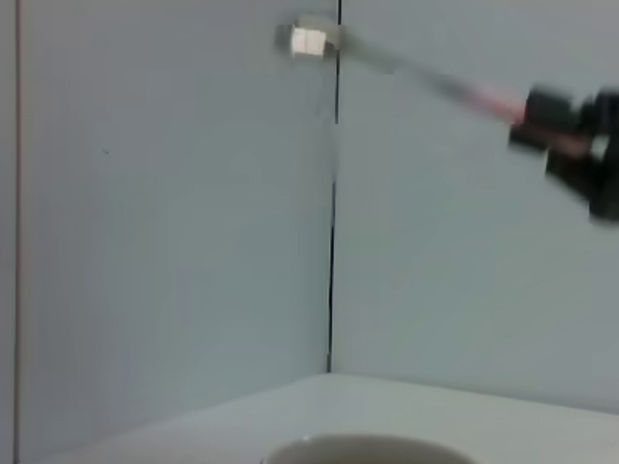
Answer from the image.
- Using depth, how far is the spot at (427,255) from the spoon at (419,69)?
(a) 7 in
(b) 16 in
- a
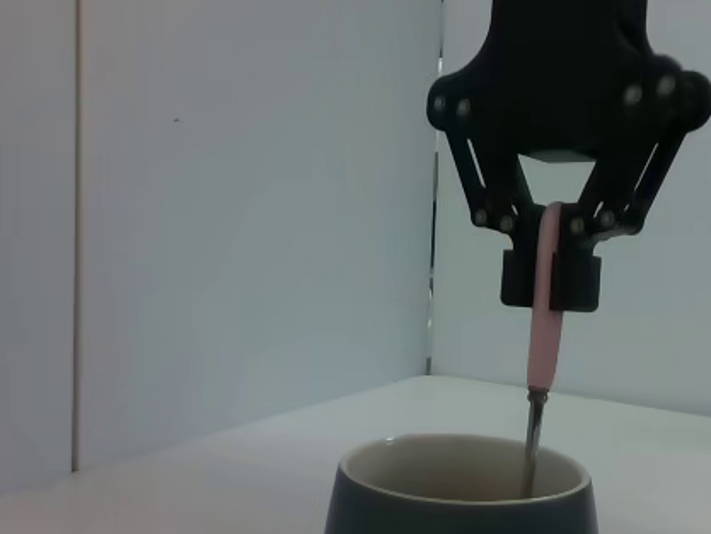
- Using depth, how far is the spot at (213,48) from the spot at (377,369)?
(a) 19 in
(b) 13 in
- b
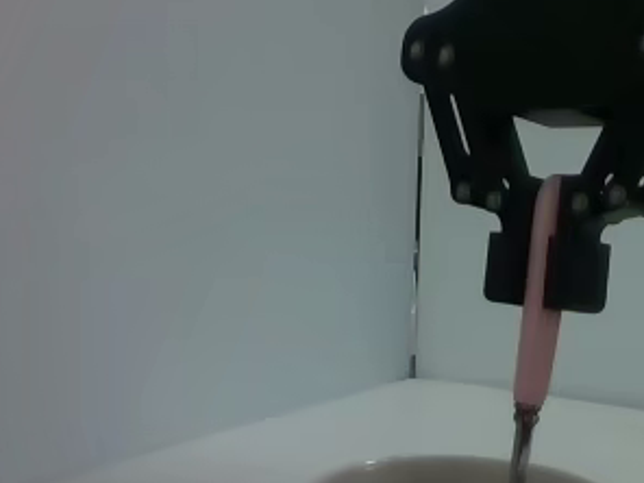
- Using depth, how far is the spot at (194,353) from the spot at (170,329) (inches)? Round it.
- 1 in
